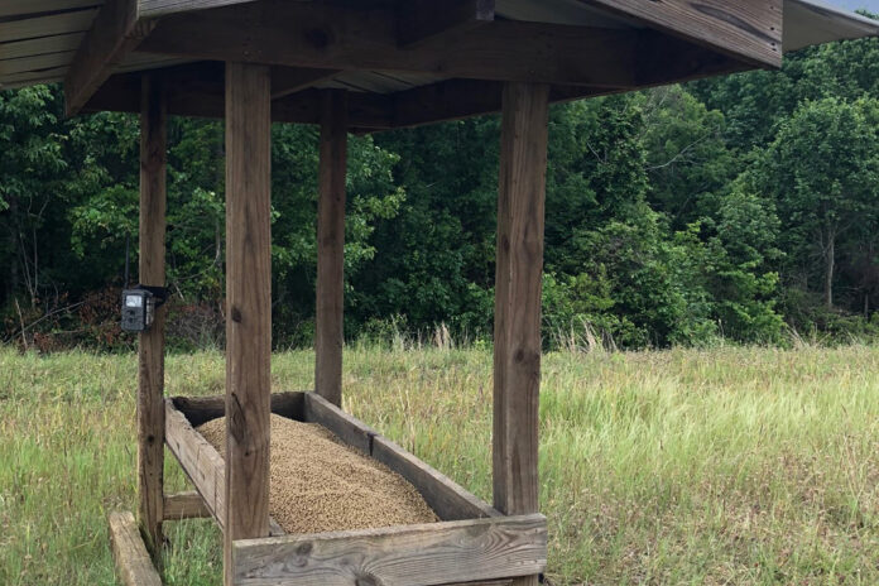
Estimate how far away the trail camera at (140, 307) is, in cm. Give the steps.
Endpoints: (138, 286), (138, 334)
True size ≈ 19.9 cm
Apparent size = 334 - 286 = 48 px
Focal length ≈ 950 px
Depth = focal length · true size / apparent size = 950 · 19.9 / 48 = 393.9 cm
